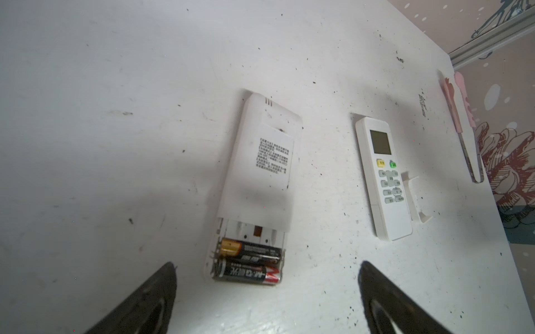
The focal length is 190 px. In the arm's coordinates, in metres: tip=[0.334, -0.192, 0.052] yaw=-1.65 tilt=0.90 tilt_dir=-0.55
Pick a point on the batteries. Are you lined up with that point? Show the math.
Batteries: pixel (249, 259)
Spot straight below the gripper: (241, 263)
Gap right in the image ≈ 0.005 m
Gap up in the image ≈ 0.001 m
Image right, in the arm's axes = (cos(yaw), sin(yaw)) = (cos(-1.65), sin(-1.65)) = (-0.079, -0.997)
Image up, in the arm's axes = (-sin(yaw), cos(yaw)) = (0.997, -0.079)
Move = gap right · image right + gap up · image up = 0.005 · (-0.079, -0.997) + 0.001 · (0.997, -0.079) = (0.001, -0.005) m
Target = tip + move = (0.334, -0.192) + (0.001, -0.005) = (0.335, -0.197) m
Length of the move = √(0.001² + (-0.005)²) = 0.005 m
Lined up (within 0.02 m)? 0.005 < 0.02, so yes
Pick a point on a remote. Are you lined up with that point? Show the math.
Remote: pixel (261, 173)
Spot straight below the gripper: (241, 263)
Gap right in the image ≈ 0.009 m
Gap up in the image ≈ 0.053 m
Image right, in the arm's axes = (cos(yaw), sin(yaw)) = (cos(-1.65), sin(-1.65)) = (-0.079, -0.997)
Image up, in the arm's axes = (-sin(yaw), cos(yaw)) = (0.997, -0.079)
Move = gap right · image right + gap up · image up = 0.009 · (-0.079, -0.997) + 0.053 · (0.997, -0.079) = (0.052, -0.013) m
Target = tip + move = (0.334, -0.192) + (0.052, -0.013) = (0.386, -0.205) m
Length of the move = √(0.052² + (-0.013)²) = 0.054 m
Lined up (within 0.02 m)? 0.054 ≥ 0.02, so no
